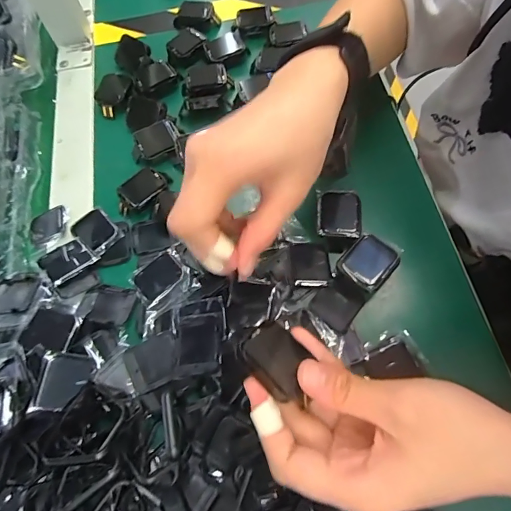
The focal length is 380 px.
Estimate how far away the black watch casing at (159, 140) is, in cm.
36.0
